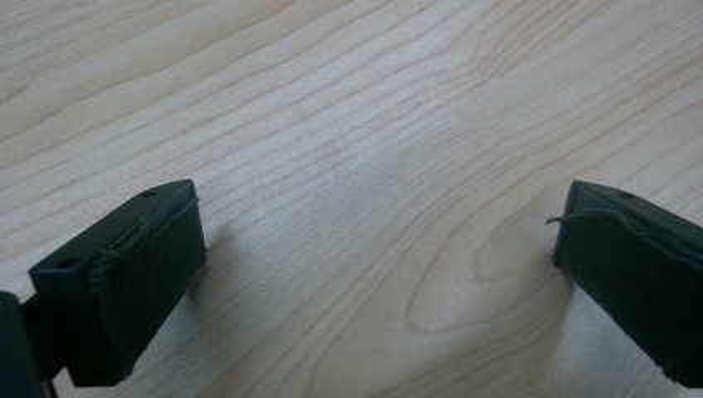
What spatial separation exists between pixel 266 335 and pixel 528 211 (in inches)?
3.04

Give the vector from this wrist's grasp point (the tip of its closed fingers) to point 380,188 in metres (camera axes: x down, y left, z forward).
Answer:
(-0.005, 0.002, -0.009)

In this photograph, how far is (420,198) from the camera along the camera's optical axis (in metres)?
0.101

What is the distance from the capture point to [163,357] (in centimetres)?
8.5

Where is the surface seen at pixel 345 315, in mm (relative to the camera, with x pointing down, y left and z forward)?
(29, 1, 89)

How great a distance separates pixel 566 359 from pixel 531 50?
0.097 meters

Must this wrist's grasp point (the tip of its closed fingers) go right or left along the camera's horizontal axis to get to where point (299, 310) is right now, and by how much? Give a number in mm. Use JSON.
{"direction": "left", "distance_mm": 23}

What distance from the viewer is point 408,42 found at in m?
0.123

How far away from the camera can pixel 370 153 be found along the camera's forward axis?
0.349ft

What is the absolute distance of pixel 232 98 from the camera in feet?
0.374

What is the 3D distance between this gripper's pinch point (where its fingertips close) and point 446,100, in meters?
0.039

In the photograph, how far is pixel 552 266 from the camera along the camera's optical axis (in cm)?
9.4

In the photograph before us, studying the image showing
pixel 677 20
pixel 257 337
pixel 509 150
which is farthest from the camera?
pixel 677 20

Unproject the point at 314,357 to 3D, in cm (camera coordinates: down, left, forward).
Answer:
(3.7, 0.9, 8.5)

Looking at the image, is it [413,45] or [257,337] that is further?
[413,45]

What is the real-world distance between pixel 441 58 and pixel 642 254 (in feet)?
0.275

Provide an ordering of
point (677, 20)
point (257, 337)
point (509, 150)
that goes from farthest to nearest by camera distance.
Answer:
1. point (677, 20)
2. point (509, 150)
3. point (257, 337)

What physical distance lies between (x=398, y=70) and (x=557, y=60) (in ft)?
0.179

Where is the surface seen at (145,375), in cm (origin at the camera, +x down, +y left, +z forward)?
(4.1, 4.8, 8.3)

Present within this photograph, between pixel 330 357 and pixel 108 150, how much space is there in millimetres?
88

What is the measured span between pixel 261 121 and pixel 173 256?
53 millimetres

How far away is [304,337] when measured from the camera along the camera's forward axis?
8.7 cm

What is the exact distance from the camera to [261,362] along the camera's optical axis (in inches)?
3.33

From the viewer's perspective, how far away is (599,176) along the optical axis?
10.5 cm

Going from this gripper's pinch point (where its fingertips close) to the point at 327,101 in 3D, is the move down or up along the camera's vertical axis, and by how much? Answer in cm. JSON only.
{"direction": "up", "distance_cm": 3.3}

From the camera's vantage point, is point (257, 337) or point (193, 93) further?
point (193, 93)
